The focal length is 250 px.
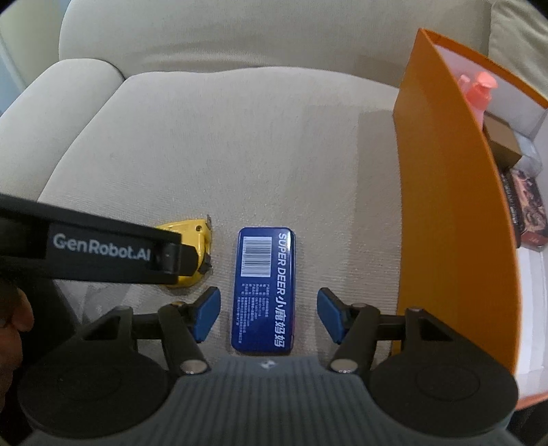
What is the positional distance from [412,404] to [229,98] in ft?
1.219

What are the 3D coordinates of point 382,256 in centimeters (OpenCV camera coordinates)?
(9.4, 2.1, 21.4)

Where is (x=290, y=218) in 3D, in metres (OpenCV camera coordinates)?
(0.012, -0.013, 0.236)

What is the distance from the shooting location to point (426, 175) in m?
0.169

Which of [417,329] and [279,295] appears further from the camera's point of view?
[279,295]

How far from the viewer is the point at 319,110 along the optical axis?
0.969 feet

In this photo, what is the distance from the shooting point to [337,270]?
21.3cm

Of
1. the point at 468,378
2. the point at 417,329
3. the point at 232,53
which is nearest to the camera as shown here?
the point at 468,378

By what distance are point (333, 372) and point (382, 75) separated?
0.460 meters

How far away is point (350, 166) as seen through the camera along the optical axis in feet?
0.846

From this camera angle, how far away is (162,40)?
0.372m

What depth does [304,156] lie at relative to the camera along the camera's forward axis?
266 mm

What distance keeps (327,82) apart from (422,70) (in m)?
0.177

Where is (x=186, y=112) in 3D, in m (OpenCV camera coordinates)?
(-0.128, -0.170, 0.315)

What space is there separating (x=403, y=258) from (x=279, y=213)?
0.121 m

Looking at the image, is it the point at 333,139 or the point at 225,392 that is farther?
the point at 333,139

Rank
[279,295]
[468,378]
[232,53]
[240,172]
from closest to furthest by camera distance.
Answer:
[468,378] → [279,295] → [240,172] → [232,53]

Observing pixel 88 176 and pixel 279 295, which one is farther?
pixel 88 176

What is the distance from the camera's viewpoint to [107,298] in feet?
0.679

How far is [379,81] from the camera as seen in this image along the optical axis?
0.363 m

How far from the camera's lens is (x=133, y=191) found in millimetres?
266

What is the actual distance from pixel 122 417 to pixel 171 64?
0.567m

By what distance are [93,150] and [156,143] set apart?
5.04 inches
